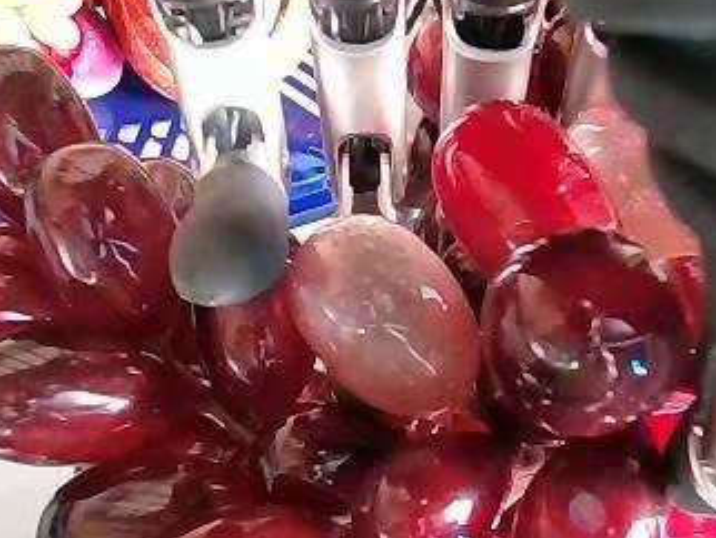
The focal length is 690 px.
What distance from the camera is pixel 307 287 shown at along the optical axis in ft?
0.318

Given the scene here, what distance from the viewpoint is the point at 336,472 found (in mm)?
99

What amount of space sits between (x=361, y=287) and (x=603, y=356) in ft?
0.107

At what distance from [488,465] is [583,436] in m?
0.014

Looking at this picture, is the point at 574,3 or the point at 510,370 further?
the point at 510,370

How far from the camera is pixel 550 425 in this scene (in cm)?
8.9

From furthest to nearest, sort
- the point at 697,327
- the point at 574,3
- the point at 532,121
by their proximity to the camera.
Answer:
the point at 532,121 → the point at 697,327 → the point at 574,3

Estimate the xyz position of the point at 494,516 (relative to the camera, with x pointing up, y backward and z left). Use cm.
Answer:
(-3.7, -9.8, -2.0)

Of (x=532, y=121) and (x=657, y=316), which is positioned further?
(x=532, y=121)

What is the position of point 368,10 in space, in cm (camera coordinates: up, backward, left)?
(4.1, -11.7, -0.2)

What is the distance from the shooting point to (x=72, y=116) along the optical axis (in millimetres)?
134

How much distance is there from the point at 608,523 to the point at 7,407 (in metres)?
0.085

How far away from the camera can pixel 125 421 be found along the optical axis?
10.5 cm

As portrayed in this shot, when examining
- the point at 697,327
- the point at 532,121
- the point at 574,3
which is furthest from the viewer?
the point at 532,121

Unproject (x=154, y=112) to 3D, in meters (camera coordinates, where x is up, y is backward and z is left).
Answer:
(0.117, -0.562, 0.153)

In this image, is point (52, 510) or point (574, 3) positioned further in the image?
point (52, 510)

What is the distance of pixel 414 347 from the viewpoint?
93 mm

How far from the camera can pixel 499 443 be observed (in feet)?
0.323

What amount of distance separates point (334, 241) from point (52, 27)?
0.426 m

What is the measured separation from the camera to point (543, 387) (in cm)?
8.5

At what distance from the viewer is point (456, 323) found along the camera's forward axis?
0.094 metres

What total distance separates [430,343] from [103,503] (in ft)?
0.177
